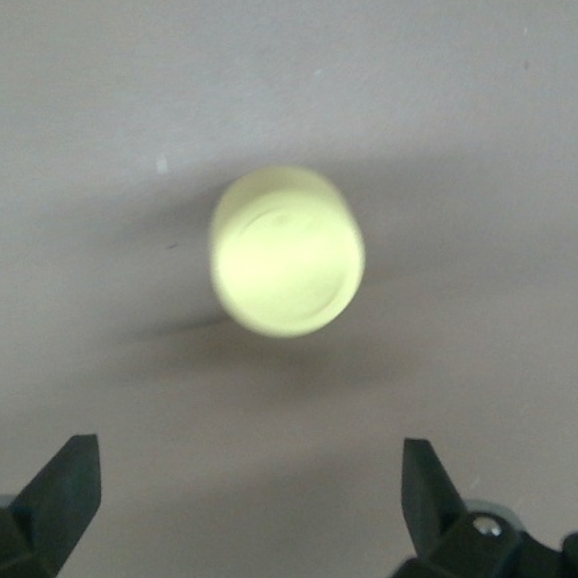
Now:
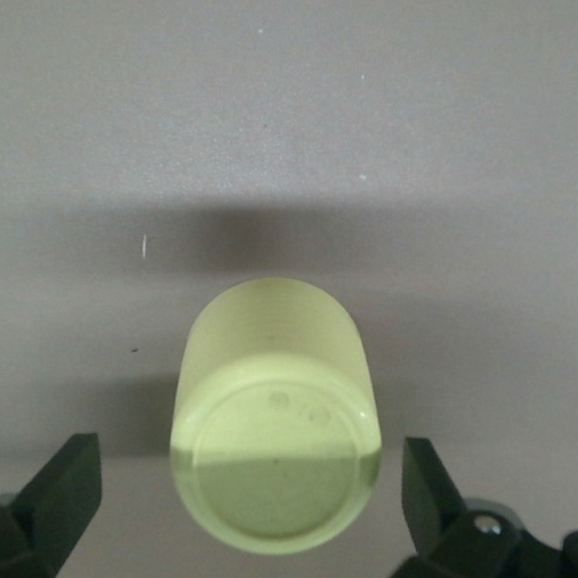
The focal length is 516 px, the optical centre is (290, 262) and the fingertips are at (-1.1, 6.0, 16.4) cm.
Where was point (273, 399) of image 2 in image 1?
[279, 220]
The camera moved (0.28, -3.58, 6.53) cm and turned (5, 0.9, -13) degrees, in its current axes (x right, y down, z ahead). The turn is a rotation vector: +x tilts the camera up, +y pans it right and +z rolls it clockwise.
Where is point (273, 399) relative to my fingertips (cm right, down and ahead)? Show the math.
Same point in image 1: (279, 220)
Lens distortion: small
Corrected for the turn = (279, 220) rotated by (-5, -0.9, 13) degrees = (276, 262)
Parallax in y = 262 - 399 = -137 px
Pixels from centre = 262 - 262 = 0 px
Depth = (focal length * move down - pixels from centre * move ahead) / parallax = (516 * (-3.58) - 0 * 6.53) / (-137) = (-1847.28 - 0) / (-137) = -1847.28 / (-137) = 13.5 cm
Right of the camera = (x - centre x) * depth / focal length = (273 - 290) * 13.5 / 516 = -0.4 cm
Down from the camera = (y - centre y) * depth / focal length = (399 - 262) * 13.5 / 516 = 3.6 cm
From the fingertips = (right, down, depth) - fingertips = (-0.4, 3.6, 13.5) - (-1.1, 6.0, 16.4) = (0.7, -2.4, -2.9) cm
Would the fingertips close on that exact spot? no
